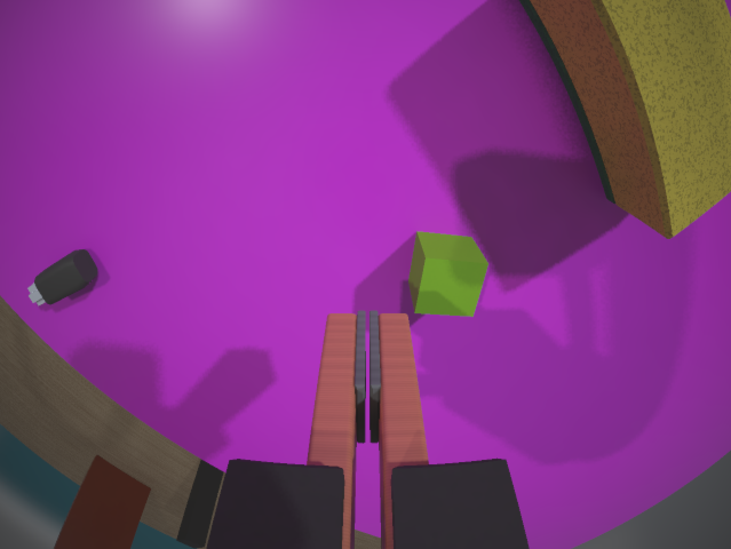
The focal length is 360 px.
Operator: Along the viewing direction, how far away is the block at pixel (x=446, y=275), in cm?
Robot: about 11.4cm
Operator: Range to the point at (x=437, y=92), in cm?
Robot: about 10.5cm
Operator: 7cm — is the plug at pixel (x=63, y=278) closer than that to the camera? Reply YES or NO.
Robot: NO
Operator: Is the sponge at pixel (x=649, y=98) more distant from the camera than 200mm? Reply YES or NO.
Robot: NO
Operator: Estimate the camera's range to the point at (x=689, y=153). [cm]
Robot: about 7.2cm
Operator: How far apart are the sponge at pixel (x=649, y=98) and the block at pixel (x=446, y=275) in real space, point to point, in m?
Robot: about 0.083m
